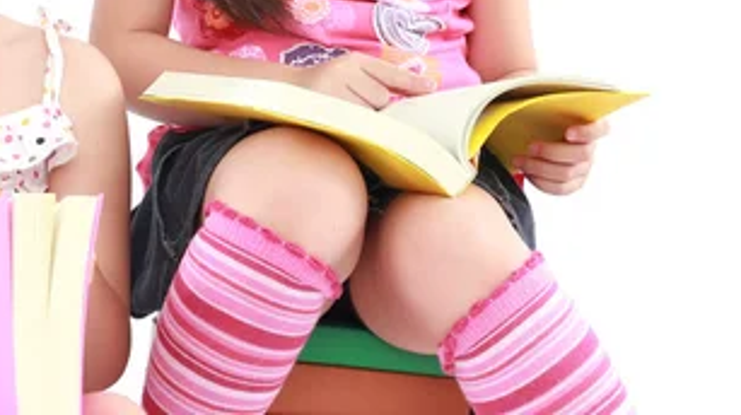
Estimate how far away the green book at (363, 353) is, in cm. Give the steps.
Edge pixels: (302, 349), (440, 363)
Actual size ≈ 9.2 cm
Size in the image = √((440 - 302)² + (363 - 349)²) = 139 px
Focal length ≈ 3630 px
Distance = focal length × actual size / size in the image = 3630 × 9.2 / 139 = 240.3 cm
